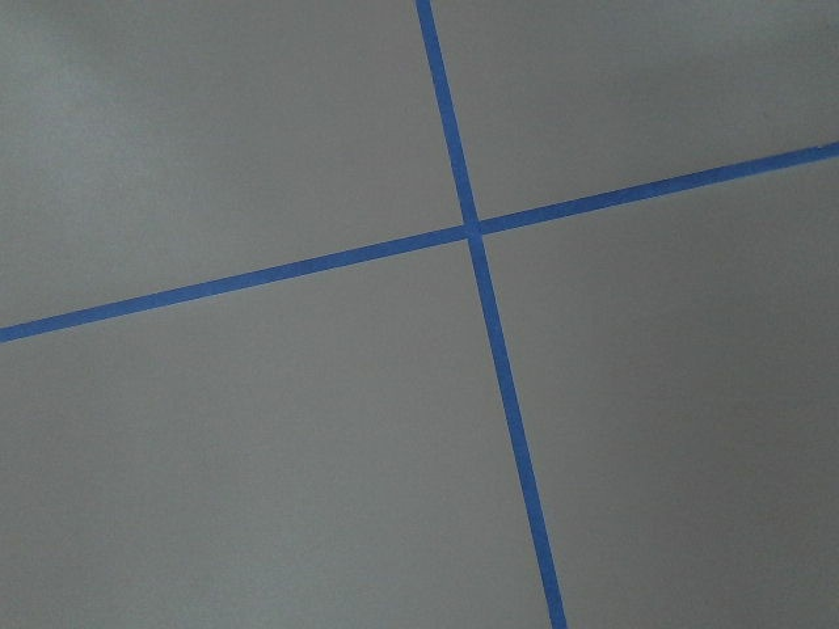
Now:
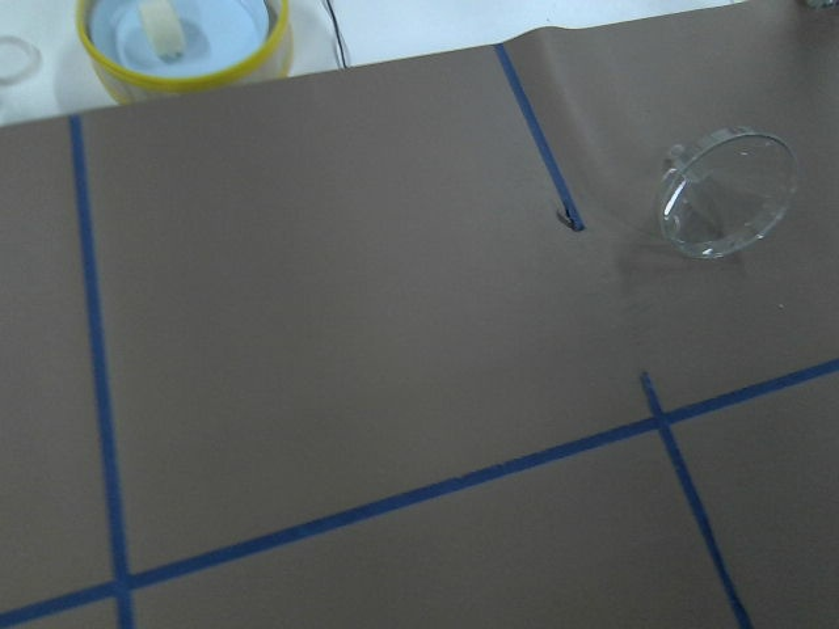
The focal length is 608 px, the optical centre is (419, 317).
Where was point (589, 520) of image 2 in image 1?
out of view
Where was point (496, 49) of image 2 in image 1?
out of view
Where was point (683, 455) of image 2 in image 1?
out of view
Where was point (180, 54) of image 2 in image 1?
out of view
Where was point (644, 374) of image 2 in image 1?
out of view
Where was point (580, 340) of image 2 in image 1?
out of view
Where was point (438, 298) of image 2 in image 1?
out of view
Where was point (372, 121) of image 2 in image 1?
out of view
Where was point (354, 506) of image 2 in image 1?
[695, 170]
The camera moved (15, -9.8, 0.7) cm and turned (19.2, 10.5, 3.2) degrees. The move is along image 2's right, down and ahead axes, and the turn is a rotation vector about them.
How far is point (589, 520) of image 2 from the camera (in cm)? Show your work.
Match in image 1: out of view, so can't triangulate
Depth ≈ 44.7 cm
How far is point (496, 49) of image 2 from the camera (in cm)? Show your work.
Match in image 1: out of view, so can't triangulate
Depth ≈ 60.1 cm
